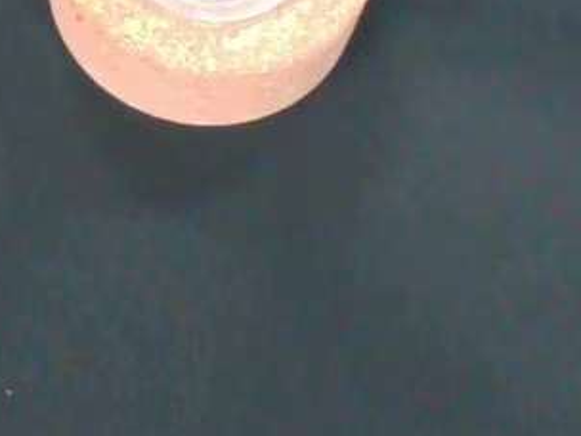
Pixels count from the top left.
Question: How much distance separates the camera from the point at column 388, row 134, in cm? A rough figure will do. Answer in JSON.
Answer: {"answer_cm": 29}

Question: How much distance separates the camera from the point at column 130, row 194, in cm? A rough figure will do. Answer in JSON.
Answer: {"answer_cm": 27}

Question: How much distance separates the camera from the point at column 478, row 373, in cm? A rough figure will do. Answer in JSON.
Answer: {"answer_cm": 28}

